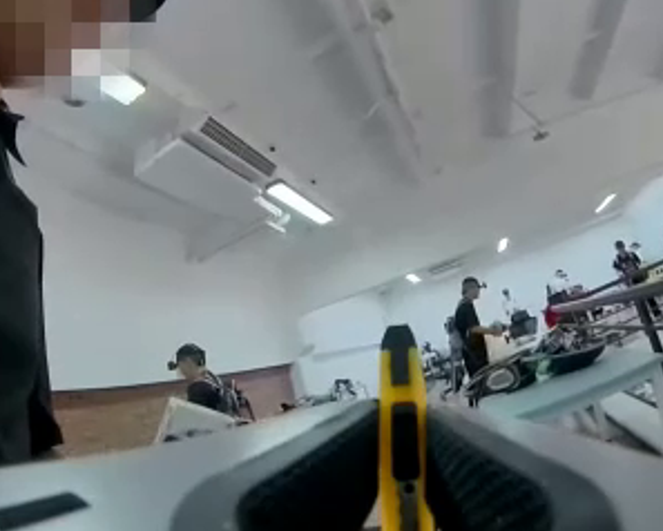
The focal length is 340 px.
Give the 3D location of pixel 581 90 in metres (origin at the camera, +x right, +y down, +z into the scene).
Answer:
(3.378, -2.474, 3.467)

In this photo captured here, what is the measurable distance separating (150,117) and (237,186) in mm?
924

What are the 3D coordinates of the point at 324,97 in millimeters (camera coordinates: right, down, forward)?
(-111, -1588, 3001)

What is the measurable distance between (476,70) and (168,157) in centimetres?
312.1

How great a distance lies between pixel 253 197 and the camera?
3.198m

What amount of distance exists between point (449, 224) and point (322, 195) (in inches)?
72.89

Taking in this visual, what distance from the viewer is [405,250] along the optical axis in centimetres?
482.6

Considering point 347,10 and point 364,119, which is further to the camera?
point 364,119

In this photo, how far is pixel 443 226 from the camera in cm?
461.3

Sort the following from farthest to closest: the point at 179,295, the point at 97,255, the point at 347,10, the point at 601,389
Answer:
the point at 179,295 → the point at 97,255 → the point at 347,10 → the point at 601,389

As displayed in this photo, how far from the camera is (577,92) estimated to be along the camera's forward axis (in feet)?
11.715

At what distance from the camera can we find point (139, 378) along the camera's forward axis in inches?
121.07

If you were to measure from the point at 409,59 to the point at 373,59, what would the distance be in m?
0.465

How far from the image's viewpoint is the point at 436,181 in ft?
15.338

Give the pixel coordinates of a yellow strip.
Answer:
[402,514]

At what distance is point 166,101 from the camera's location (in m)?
2.435

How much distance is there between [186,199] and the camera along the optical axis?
296.1 cm

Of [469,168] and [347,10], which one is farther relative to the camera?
[469,168]
